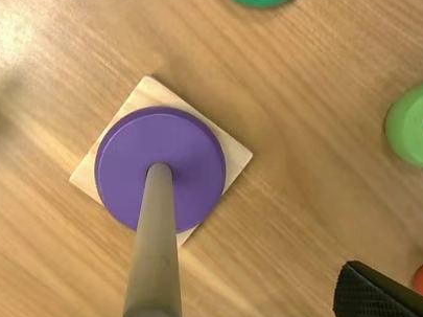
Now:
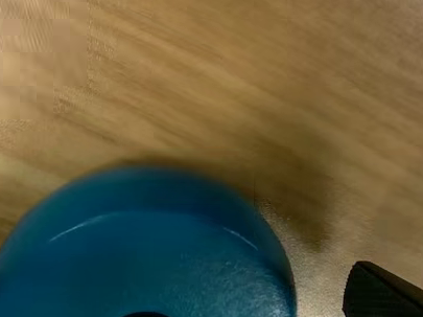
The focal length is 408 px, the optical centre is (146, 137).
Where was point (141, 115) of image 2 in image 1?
[304, 315]
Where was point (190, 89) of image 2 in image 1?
[320, 312]
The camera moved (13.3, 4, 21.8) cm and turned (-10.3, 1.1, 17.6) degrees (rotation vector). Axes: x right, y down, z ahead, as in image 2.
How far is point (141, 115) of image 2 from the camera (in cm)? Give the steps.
Same point in image 1: (304, 315)
Lens distortion: small
Without the rotation = (304, 315) rotated by (10.3, -1.1, -17.6) degrees = (321, 183)
Parallax in x = 321 - 141 = 180 px
Pixels from centre = 321 - 146 = 175 px
Depth = (focal length × move right - pixels from centre × move ahead) / parallax = (408 × 13.3 - 175 × 21.8) / 180 = (5426.4 - 3815) / 180 = 1611.4 / 180 = 9.0 cm
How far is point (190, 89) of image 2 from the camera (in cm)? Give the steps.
Same point in image 1: (320, 312)
Lens distortion: small
Without the rotation = (320, 312) rotated by (10.3, -1.1, -17.6) degrees = (335, 176)
Parallax in x = 335 - 190 = 145 px
Pixels from centre = 335 - 146 = 189 px
Depth = (focal length × move right - pixels from centre × move ahead) / parallax = (408 × 13.3 - 189 × 21.8) / 145 = (5426.4 - 4120.2) / 145 = 1306.2 / 145 = 9.0 cm
